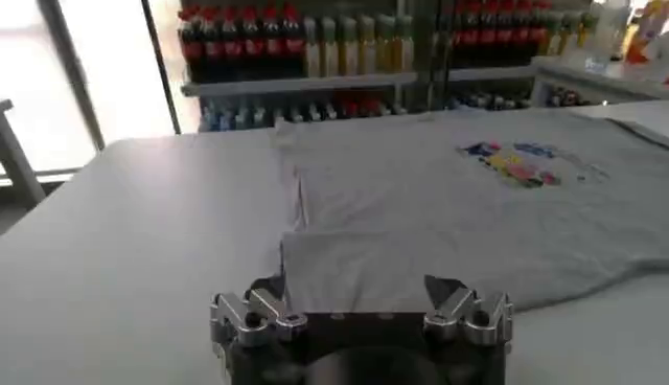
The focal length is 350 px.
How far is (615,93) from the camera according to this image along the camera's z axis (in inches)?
37.35

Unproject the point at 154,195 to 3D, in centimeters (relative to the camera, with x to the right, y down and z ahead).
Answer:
(-21.7, -0.2, 41.1)

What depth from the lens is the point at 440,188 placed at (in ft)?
1.341

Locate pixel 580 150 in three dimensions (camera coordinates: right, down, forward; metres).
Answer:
(0.358, -0.068, 0.500)

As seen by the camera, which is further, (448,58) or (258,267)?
(448,58)

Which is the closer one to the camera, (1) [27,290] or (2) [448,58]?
(1) [27,290]

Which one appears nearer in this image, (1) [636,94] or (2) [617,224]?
(2) [617,224]

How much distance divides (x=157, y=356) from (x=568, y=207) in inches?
15.85

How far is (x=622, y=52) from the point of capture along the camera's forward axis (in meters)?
1.204

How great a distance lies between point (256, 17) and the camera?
4.083ft

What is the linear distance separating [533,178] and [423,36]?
3.341 feet

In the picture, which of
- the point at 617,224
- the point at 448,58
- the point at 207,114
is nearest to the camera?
the point at 617,224

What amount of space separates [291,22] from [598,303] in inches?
49.37

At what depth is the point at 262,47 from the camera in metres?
1.233

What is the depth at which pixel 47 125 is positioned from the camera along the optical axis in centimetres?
187.0

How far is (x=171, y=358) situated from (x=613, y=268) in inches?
13.35

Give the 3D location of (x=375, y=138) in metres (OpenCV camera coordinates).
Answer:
(0.064, -0.093, 0.554)

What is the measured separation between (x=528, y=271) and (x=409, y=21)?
1226mm

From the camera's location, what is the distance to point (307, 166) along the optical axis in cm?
46.7

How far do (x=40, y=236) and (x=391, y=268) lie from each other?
34.6 centimetres

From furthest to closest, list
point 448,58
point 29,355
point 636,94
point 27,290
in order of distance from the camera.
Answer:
point 448,58
point 636,94
point 27,290
point 29,355

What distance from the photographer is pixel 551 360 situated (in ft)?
0.709

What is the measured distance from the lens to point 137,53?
5.734ft
